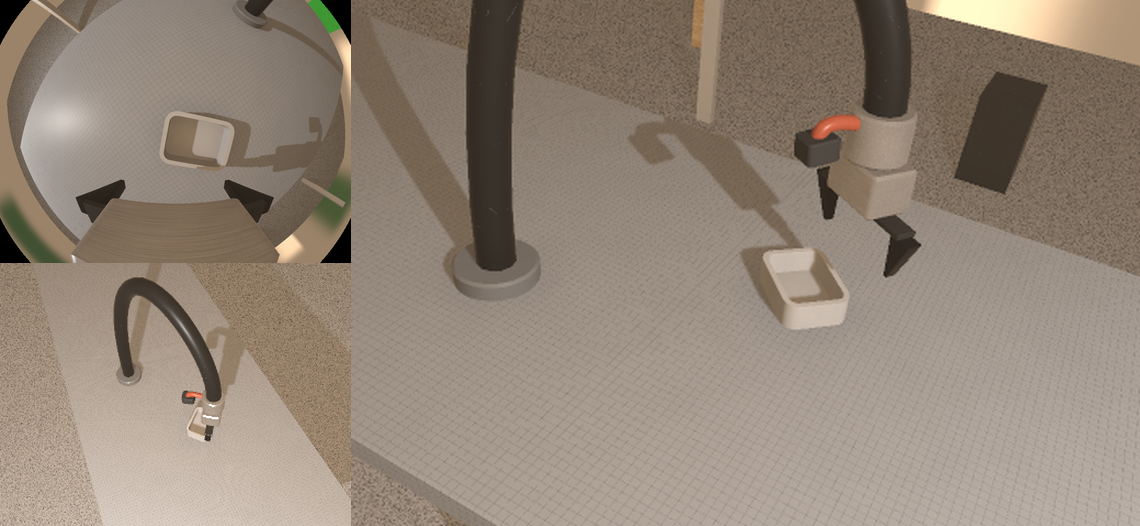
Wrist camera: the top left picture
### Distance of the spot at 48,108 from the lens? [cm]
19 cm

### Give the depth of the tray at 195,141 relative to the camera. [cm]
19 cm

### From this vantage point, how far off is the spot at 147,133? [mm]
194 mm

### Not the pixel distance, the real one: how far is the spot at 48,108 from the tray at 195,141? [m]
0.37 m

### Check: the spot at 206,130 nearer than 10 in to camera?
yes

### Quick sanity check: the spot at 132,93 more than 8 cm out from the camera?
yes

